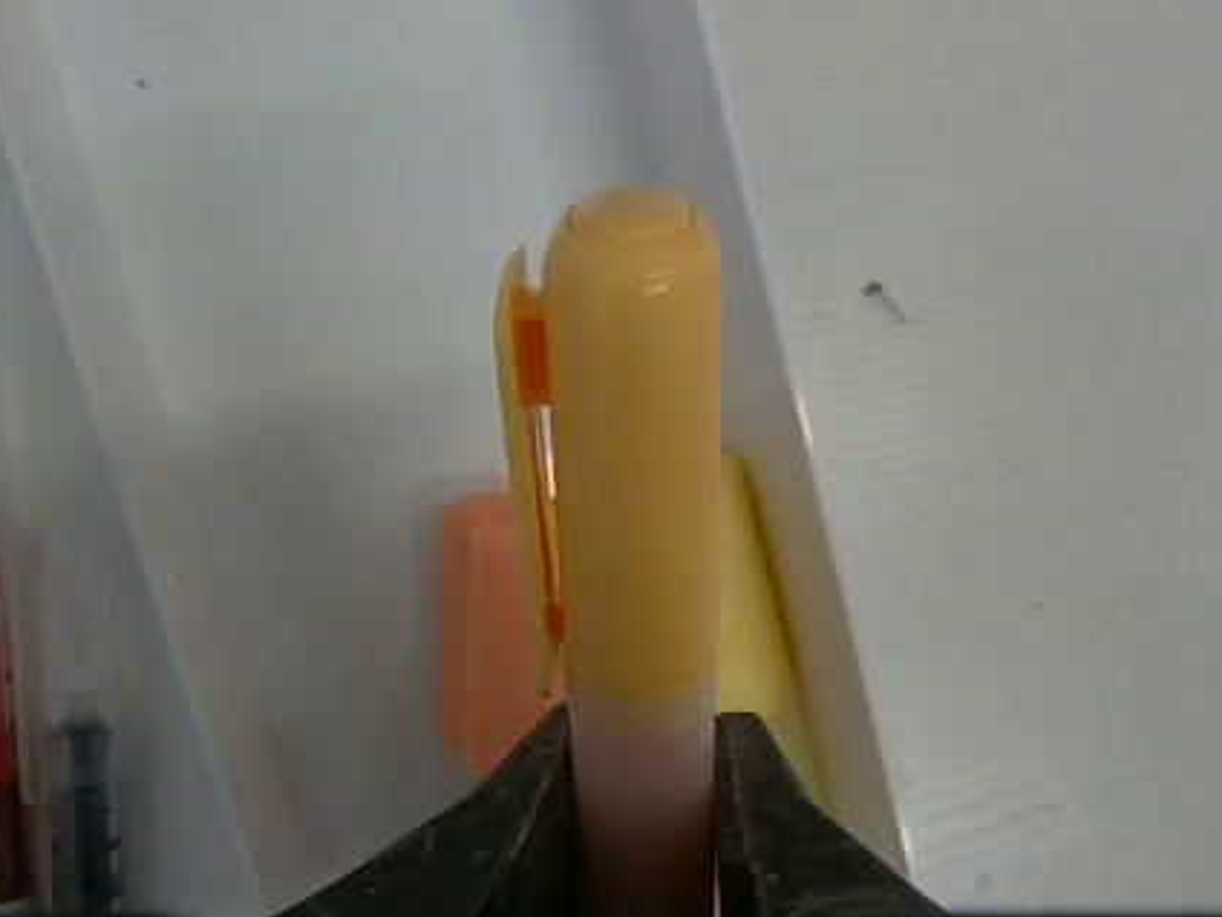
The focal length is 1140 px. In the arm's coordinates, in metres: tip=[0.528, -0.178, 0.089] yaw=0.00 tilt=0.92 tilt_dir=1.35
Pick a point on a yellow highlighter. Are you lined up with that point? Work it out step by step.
Yellow highlighter: at (609, 353)
Spot straight below the gripper: (589, 701)
Gap right in the picture ~ -0.018 m
Gap up in the picture ~ 0.036 m
Picture right, in the arm's axes = (cos(yaw), sin(yaw)) = (cos(0.00), sin(0.00)) = (1.000, 0.000)
Picture up, in the arm's axes = (-sin(yaw), cos(yaw)) = (0.000, 1.000)
Move = gap right * picture right + gap up * picture up = -0.018 * (1.000, 0.000) + 0.036 * (0.000, 1.000) = (-0.018, 0.036) m
Target = tip + move = (0.528, -0.178) + (-0.018, 0.036) = (0.510, -0.142) m
Length of the move = sqrt((-0.018)**2 + 0.036**2) = 0.040 m
Lined up (within 0.02 m)? 0.040 >= 0.02, so no
